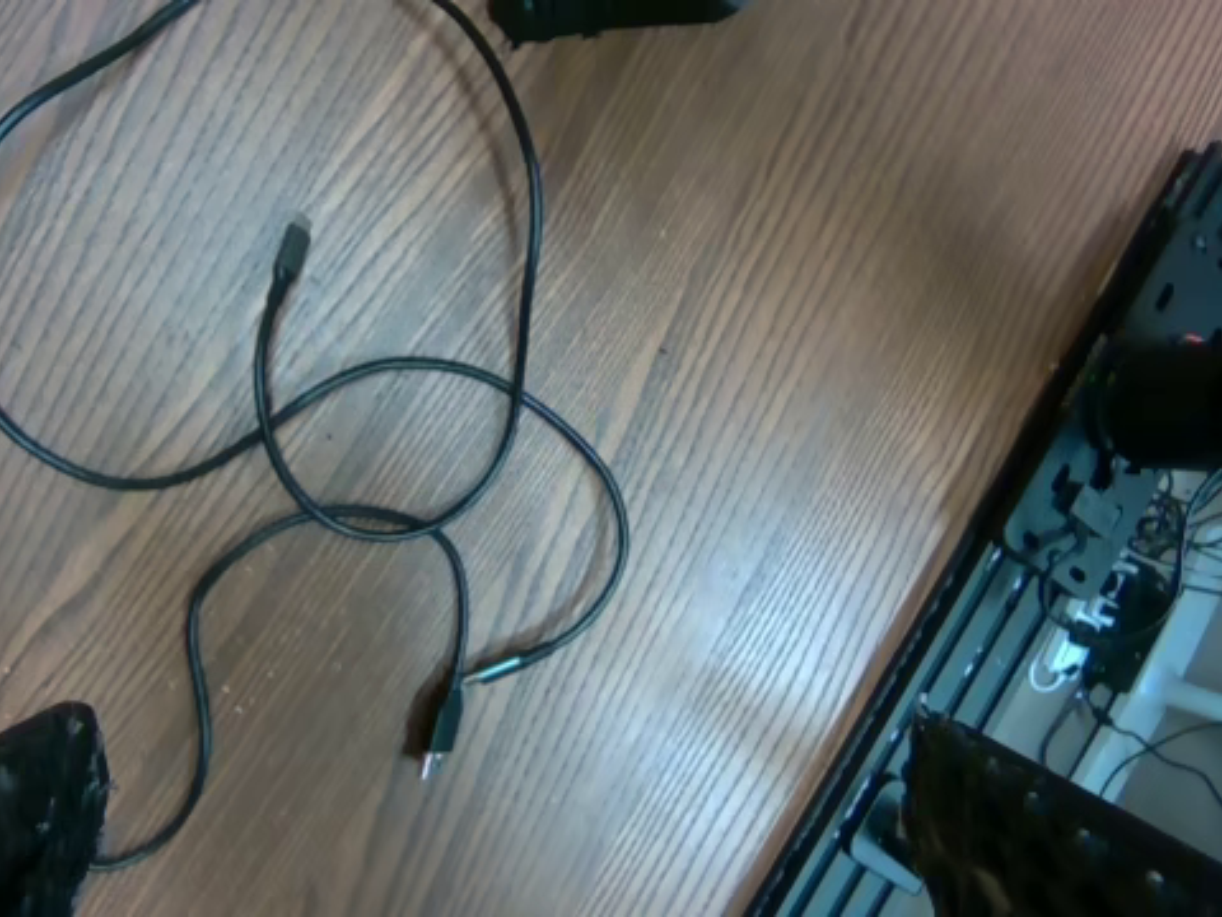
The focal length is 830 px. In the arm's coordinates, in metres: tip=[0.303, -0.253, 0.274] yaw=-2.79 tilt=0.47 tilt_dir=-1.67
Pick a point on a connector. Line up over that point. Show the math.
Connector: pixel (449, 714)
Spot straight below the gripper: (378, 511)
Error right in the image ≈ 0.032 m
Error up in the image ≈ -0.090 m
Image right, in the arm's axes = (cos(yaw), sin(yaw)) = (cos(-2.79), sin(-2.79)) = (-0.939, -0.344)
Image up, in the arm's axes = (-sin(yaw), cos(yaw)) = (0.344, -0.939)
Move = error right × image right + error up × image up = 0.032 × (-0.939, -0.344) + (-0.090) × (0.344, -0.939) = (-0.061, 0.074) m
Target = tip + move = (0.303, -0.253) + (-0.061, 0.074) = (0.242, -0.179) m
Length of the move = √((-0.061)² + 0.074²) = 0.096 m
Lined up before the move (within 0.02 m)? 0.096 ≥ 0.02, so no
